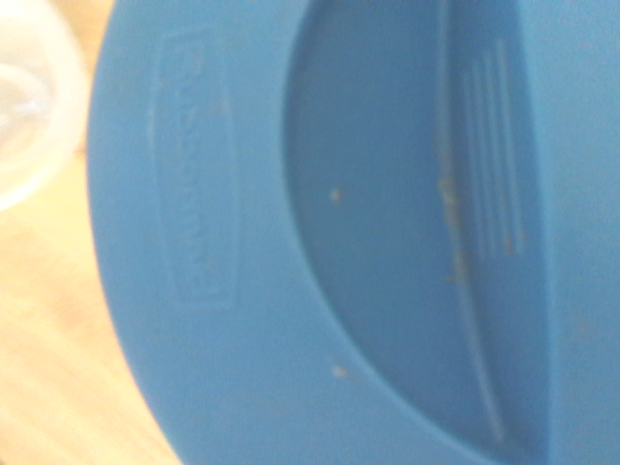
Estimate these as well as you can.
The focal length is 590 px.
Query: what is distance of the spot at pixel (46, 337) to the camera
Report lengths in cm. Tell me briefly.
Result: The z-distance from the camera to the spot at pixel (46, 337) is 41.1 cm.
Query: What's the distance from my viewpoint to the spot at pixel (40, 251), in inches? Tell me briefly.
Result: From where the picture was taken, the spot at pixel (40, 251) is about 16.0 in away.
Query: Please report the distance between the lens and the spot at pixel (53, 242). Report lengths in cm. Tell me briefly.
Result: The estimated depth of the spot at pixel (53, 242) from the camera is 40.6 cm.
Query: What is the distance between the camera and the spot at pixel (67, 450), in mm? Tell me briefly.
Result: Along the camera's viewing axis, the spot at pixel (67, 450) is 414 mm out.
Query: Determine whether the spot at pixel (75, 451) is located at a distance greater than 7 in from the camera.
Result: Yep.
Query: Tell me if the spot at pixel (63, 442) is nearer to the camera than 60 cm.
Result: Yep.
